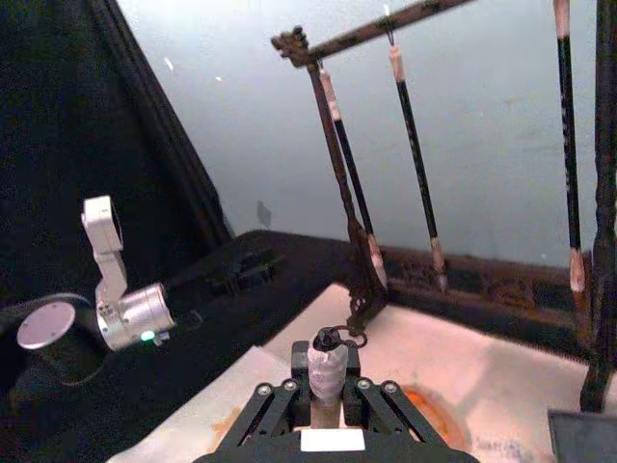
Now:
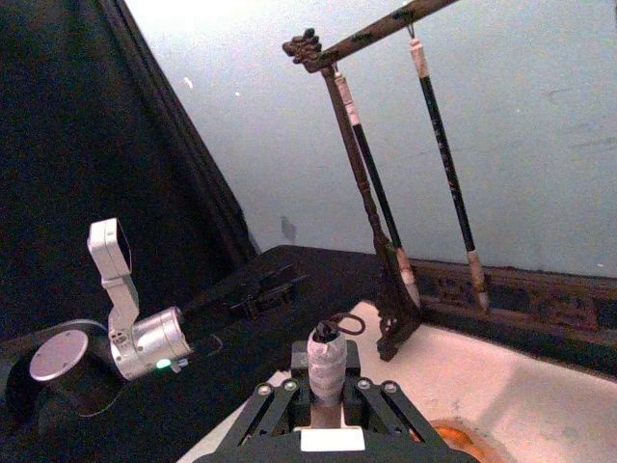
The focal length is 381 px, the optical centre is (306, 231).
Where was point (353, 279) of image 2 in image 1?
[325, 263]
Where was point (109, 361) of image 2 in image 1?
[95, 332]
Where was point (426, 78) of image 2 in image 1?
[402, 83]
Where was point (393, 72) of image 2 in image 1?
[372, 70]
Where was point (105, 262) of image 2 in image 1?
[99, 238]
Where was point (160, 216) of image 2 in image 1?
[136, 196]
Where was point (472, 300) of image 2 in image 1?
[433, 282]
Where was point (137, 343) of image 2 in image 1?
[123, 316]
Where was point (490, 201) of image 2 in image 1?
[453, 194]
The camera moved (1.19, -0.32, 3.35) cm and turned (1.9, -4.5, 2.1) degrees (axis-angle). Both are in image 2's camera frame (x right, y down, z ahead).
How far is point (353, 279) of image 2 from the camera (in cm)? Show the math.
Same point in image 1: (325, 263)
Lens distortion: small
Without the rotation = (325, 263) rotated by (-1.9, 4.5, -2.1) degrees = (357, 275)
Disparity in x = 357 - 353 = 4 px, too small to triangulate
Depth ≈ 66.1 cm
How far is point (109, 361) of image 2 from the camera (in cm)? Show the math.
Same point in image 1: (95, 332)
Lens distortion: small
Without the rotation = (95, 332) rotated by (-1.9, 4.5, -2.1) degrees = (135, 348)
Disparity in x = 135 - 109 = 26 px
Pixels from centre = 135 - 306 = -171 px
Depth = (focal length * move right - pixels from centre * move ahead) / disparity = (381 * 1.19 - (-171) * 3.35) / 26 = (453.39 - (-572.85)) / 26 = 1026.24 / 26 = 39.5 cm
